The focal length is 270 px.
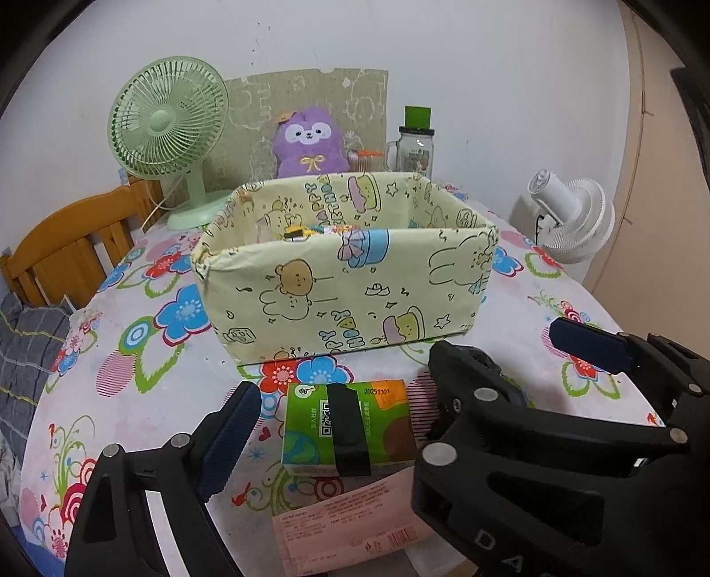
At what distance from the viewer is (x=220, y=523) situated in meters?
0.106

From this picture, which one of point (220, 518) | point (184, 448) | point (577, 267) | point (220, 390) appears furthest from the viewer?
point (577, 267)

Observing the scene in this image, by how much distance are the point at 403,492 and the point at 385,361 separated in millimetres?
106

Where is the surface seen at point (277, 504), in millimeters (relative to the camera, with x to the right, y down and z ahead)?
(-46, 111, 122)

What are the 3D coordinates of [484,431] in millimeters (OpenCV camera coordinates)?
(34, 32, 62)

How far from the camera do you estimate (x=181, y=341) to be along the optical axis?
0.214 m

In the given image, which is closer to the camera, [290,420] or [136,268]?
[290,420]

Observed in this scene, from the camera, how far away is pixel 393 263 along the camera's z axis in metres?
0.156

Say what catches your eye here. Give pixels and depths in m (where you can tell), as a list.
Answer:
- pale yellow cartoon-print fabric box [346, 284]: 0.159 m
- wooden chair [76, 239]
- green fan [169, 128]: 0.266 m
- pink packet [351, 528]: 0.102 m
- purple plush [309, 142]: 0.443 m
- green tissue pack [353, 424]: 0.137 m

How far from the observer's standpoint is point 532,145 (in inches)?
23.56

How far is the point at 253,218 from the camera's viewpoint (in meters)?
0.256

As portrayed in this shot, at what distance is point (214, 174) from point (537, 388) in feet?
2.310

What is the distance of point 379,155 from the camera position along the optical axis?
48.0cm

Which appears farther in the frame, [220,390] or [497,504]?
[220,390]

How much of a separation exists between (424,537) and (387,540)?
0.057ft

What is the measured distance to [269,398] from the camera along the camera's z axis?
6.95 inches

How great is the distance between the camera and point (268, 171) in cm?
55.4

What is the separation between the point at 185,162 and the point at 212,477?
0.462 m
